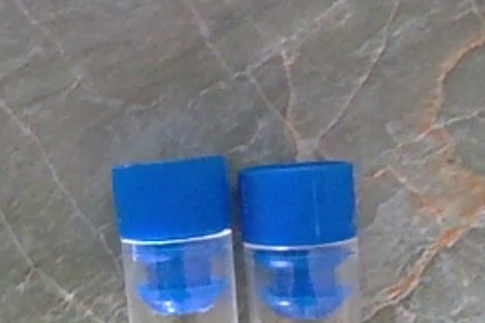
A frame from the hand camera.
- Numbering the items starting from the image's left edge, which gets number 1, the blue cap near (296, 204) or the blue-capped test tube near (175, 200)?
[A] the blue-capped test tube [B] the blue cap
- A
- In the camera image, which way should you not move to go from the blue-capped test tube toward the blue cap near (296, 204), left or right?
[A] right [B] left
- B
